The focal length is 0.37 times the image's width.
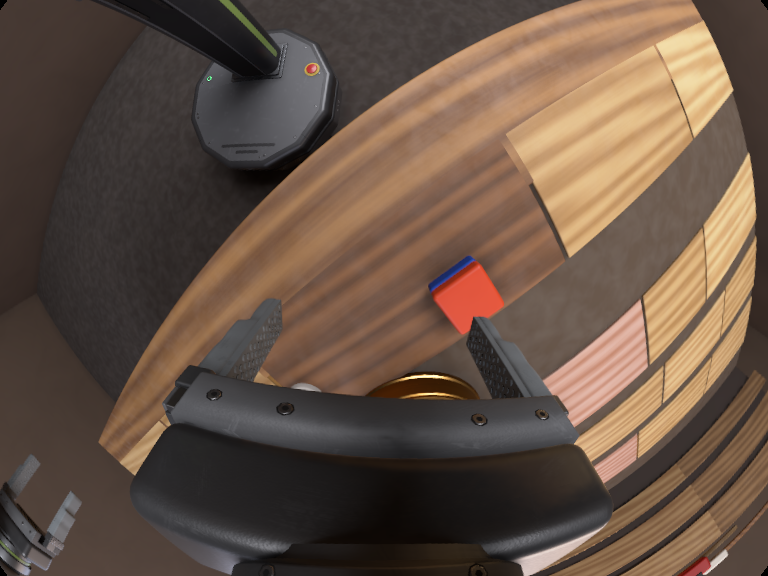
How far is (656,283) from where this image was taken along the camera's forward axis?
0.427 m

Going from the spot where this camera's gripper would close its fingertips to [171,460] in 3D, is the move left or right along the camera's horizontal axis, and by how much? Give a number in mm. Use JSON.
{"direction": "left", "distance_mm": 41}

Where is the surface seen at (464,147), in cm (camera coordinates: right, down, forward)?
(11.0, -19.2, 34.7)

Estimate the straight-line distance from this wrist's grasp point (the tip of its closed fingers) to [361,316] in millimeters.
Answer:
279

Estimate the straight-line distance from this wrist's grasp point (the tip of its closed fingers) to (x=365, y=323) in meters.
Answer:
0.284

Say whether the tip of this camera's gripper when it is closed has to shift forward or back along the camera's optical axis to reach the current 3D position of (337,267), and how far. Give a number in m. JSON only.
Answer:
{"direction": "forward", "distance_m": 0.246}

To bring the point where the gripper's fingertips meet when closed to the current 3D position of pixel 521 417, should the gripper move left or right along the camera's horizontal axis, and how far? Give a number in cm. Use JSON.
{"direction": "right", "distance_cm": 4.3}

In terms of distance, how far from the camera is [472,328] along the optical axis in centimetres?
16.1

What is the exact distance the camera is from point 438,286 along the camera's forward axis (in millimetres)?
392

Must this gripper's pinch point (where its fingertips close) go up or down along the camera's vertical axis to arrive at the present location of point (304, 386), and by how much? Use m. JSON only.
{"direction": "down", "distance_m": 0.157}

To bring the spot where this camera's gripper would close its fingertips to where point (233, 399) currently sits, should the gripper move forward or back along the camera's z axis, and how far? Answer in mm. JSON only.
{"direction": "back", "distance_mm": 99}

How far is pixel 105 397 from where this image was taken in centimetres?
152.3

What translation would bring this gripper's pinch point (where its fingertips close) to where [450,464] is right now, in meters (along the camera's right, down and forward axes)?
(0.019, 0.018, -0.109)

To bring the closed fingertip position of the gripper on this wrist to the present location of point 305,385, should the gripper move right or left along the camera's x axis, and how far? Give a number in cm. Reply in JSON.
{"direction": "left", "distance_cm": 13.8}

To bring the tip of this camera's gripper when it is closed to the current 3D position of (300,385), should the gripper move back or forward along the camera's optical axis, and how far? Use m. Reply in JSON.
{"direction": "forward", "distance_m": 0.320}

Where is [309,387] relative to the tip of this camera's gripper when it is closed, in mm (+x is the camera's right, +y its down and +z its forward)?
(-130, 159, 319)

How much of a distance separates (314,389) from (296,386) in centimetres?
3.4

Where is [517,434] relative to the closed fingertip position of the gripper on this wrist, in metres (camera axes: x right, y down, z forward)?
(0.039, 0.018, -0.101)
